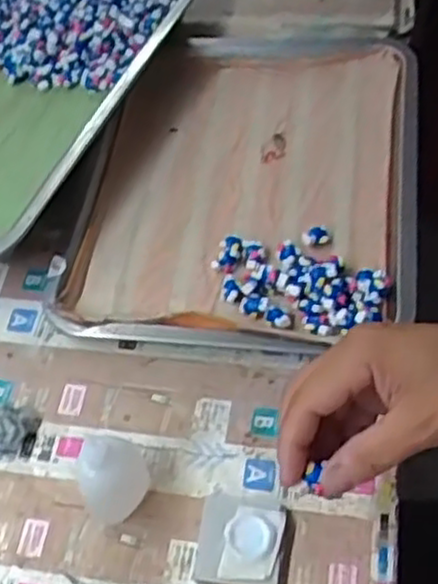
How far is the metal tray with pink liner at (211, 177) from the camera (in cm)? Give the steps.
Edges: (66, 249), (417, 247)
True size: about 28.0 cm
Apparent size = sqrt((417 - 66)^2 + (249 - 247)^2) = 351 px
Focal length: about 760 px
Depth = focal length * true size / apparent size = 760 * 28.0 / 351 = 60.6 cm
